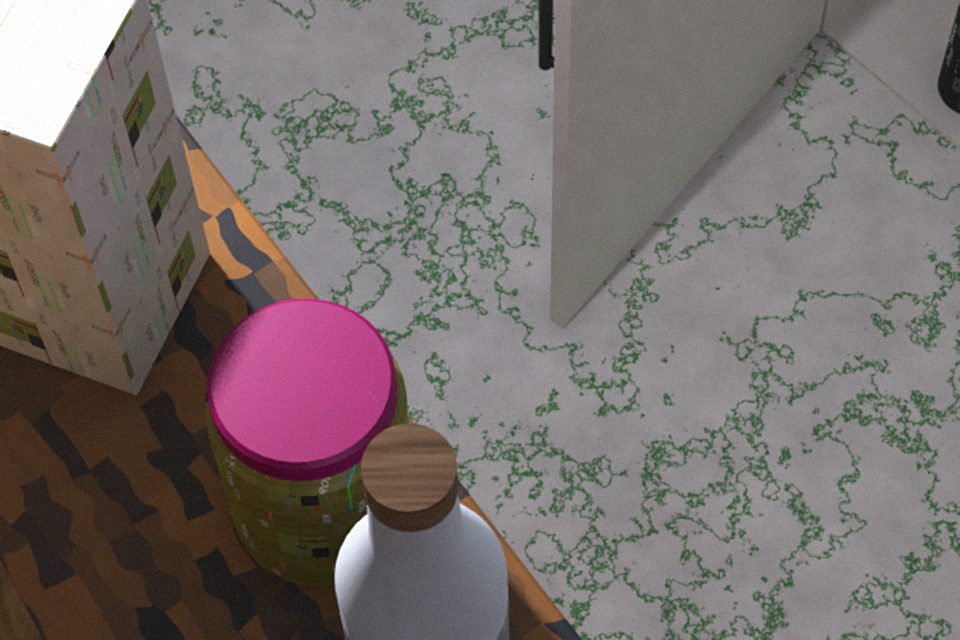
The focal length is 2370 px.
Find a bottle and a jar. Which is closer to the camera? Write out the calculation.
Bottle: at (419, 549), depth ≈ 76.2 cm
Jar: at (299, 429), depth ≈ 87.1 cm
Depths: 76.2 < 87.1
Answer: bottle
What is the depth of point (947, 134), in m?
2.164
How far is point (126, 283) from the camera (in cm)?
95.0
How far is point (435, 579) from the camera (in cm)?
78.3
